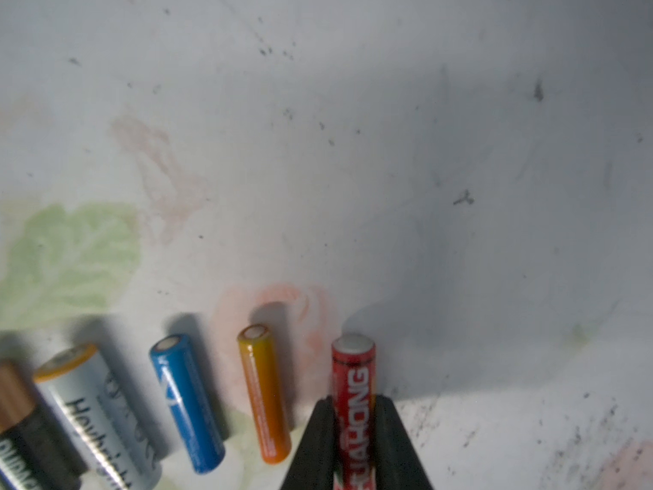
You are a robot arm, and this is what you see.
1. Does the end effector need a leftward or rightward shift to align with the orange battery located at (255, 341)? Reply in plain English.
Compared with the jaws, the orange battery located at (255, 341) is off to the left.
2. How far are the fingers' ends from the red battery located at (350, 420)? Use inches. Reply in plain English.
From the end effector fingertips to the red battery located at (350, 420) it is 0.4 in.
